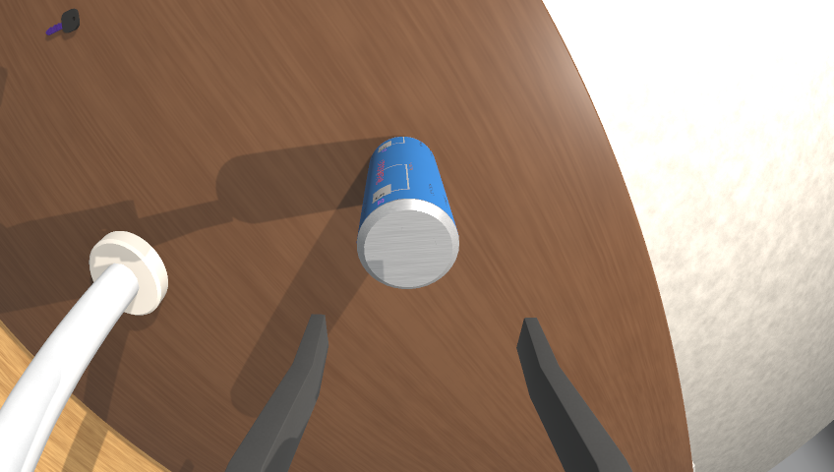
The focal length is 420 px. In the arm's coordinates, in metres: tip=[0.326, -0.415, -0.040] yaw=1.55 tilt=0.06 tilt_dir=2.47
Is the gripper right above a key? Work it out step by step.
Key: pixel (66, 23)
Where the gripper would land: (416, 258)
Gap right in the image ~ -0.304 m
Gap up in the image ~ 0.149 m
Image right, in the arm's axes = (cos(yaw), sin(yaw)) = (cos(1.55), sin(1.55)) = (0.021, 1.000)
Image up, in the arm's axes = (-sin(yaw), cos(yaw)) = (-1.000, 0.021)
Move = gap right * image right + gap up * image up = -0.304 * (0.021, 1.000) + 0.149 * (-1.000, 0.021) = (-0.155, -0.301) m
Goal = tip + move = (0.326, -0.415) + (-0.155, -0.301) = (0.171, -0.716) m
Distance to move = sqrt((-0.155)**2 + (-0.301)**2) = 0.339 m
Lined up (within 0.02 m)? 0.339 >= 0.02, so no
